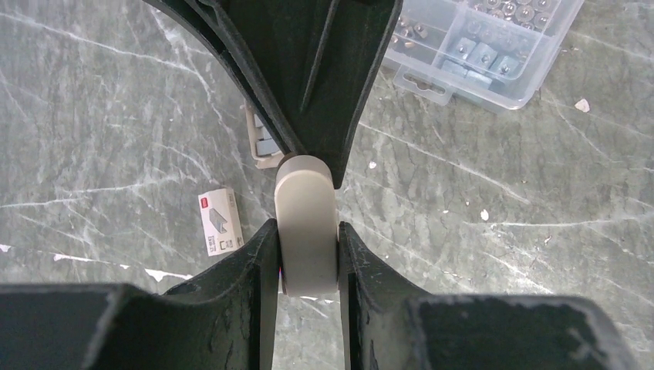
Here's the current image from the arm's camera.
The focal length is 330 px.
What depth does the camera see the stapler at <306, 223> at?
0.122 metres
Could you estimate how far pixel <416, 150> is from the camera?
0.269 metres
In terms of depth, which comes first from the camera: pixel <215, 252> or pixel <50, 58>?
pixel <215, 252>
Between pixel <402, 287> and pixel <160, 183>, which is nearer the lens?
pixel <402, 287>
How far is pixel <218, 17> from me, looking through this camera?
0.102 metres
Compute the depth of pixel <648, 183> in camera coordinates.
0.232 metres
